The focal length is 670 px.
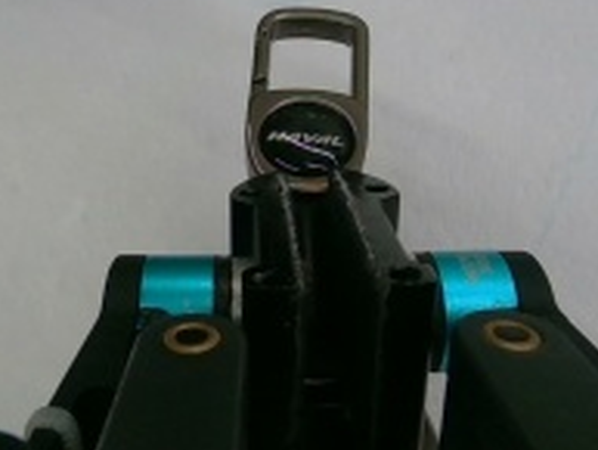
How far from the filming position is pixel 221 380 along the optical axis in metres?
0.065

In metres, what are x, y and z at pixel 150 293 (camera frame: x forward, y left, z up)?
(0.087, 0.020, -0.009)

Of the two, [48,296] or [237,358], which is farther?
[48,296]

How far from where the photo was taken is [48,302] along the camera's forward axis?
0.165 metres

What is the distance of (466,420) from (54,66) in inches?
6.52

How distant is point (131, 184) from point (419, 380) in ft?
0.373

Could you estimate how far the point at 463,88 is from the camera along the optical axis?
0.178 meters

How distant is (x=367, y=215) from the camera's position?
9.7 cm

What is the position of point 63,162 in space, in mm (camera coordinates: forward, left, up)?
(180, 65, 17)

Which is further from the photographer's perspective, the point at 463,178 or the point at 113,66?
the point at 113,66

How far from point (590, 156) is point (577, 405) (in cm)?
11.8

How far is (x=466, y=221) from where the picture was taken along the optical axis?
0.538 ft

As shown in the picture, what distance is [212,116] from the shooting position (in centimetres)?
18.2

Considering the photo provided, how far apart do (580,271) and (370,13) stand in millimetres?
88

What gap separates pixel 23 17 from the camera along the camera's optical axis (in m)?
0.202

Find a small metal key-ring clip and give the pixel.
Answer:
(311, 97)

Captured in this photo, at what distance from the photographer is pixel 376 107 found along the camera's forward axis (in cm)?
17.8
